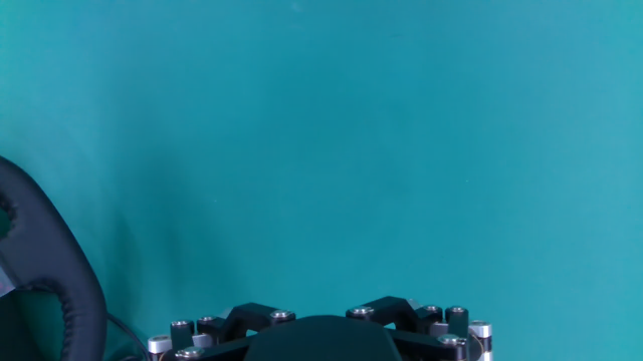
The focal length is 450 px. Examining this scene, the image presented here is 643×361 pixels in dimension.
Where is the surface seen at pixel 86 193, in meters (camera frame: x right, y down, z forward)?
(-0.230, 0.006, 0.440)

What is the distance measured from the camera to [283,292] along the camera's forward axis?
444 millimetres

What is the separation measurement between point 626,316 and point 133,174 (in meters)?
0.51

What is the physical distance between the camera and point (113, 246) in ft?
1.45

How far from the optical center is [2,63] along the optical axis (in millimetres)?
436

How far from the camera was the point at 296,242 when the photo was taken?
44.4cm

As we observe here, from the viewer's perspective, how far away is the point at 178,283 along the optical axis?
0.44 metres

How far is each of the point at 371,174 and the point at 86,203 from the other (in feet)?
0.91

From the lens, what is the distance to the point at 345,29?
442 mm

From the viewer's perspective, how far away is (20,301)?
434 mm

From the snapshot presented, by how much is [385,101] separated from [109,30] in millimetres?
275

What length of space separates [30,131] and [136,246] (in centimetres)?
14.9

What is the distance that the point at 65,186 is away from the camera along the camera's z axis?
439 millimetres

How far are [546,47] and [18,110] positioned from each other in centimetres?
51.5

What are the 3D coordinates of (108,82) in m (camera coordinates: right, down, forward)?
(-0.209, -0.101, 0.439)

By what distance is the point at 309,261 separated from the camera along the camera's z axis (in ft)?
1.46

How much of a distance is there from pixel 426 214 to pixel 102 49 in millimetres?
351

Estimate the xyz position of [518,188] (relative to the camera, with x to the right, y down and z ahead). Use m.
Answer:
(0.190, 0.001, 0.447)
